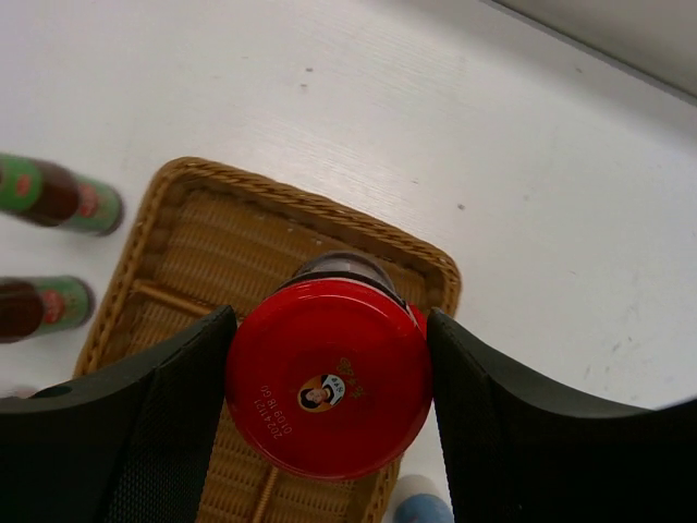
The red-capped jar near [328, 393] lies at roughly 12.9 cm from the camera.
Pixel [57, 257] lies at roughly 41.6 cm from the camera.
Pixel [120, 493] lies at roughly 7.6 cm from the camera.
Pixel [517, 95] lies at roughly 46.2 cm from the camera.
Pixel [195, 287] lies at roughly 42.1 cm from the camera.
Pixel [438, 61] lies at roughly 45.3 cm from the camera.
